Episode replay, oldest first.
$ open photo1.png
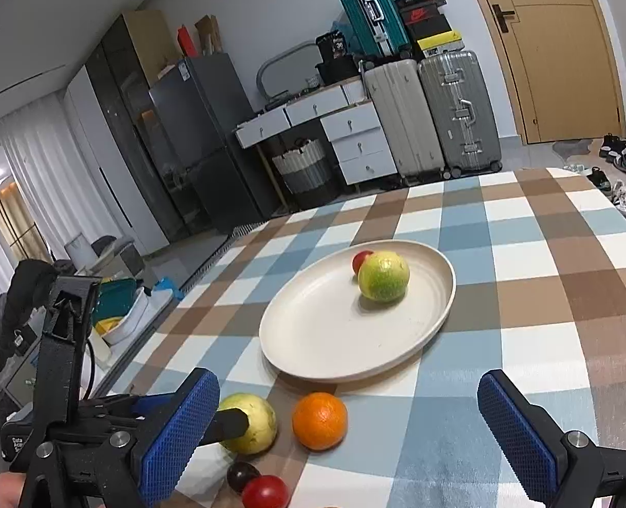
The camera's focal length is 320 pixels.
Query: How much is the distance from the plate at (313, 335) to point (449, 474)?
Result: Somewhere around 190 millimetres.
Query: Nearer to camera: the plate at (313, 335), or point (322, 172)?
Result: It's the plate at (313, 335).
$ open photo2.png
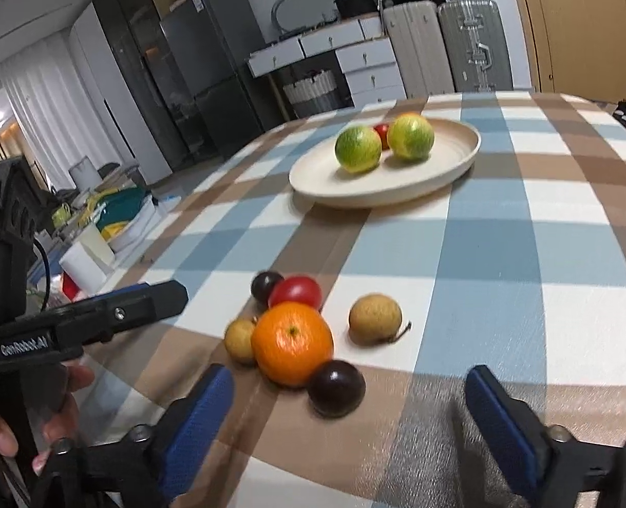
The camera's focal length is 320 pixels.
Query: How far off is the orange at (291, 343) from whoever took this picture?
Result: Approximately 141 millimetres.
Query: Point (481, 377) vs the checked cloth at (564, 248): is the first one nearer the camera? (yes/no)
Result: yes
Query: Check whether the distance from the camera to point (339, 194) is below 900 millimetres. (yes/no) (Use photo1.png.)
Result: no
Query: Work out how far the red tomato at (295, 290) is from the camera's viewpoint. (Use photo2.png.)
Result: About 177 millimetres from the camera.
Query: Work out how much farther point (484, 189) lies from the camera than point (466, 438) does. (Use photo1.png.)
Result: Around 290 millimetres, I think.
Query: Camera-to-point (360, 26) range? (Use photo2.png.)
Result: It's roughly 1495 millimetres from the lens.
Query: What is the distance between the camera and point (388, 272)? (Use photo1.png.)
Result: 276 millimetres.
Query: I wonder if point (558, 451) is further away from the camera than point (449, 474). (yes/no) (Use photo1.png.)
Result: no
